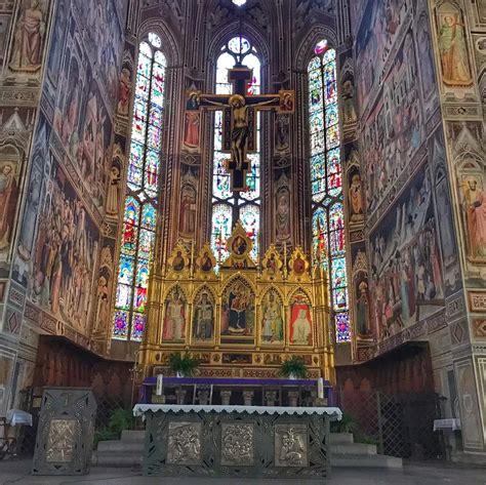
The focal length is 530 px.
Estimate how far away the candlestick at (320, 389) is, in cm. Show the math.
Endpoints: (320, 377), (320, 399)
True size ≈ 36.4 cm
Size in pixels = 399 - 377 = 22 px
Distance from the camera = focal length × true size / size in pixels = 530 × 36.4 / 22 = 876.9 cm
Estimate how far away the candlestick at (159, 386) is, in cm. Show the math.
Endpoints: (160, 373), (158, 395)
True size ≈ 37.7 cm
Size in pixels = √((160 - 158)² + (395 - 373)²) = 22 px
Distance from the camera = focal length × true size / size in pixels = 530 × 37.7 / 22 = 908.2 cm
